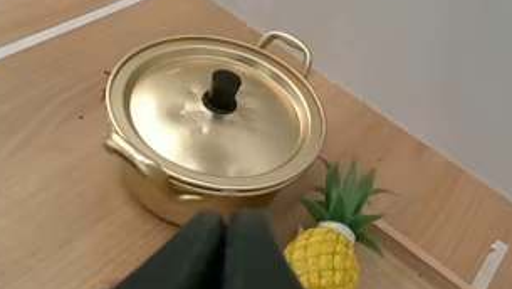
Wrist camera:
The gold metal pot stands 9.7 cm high.
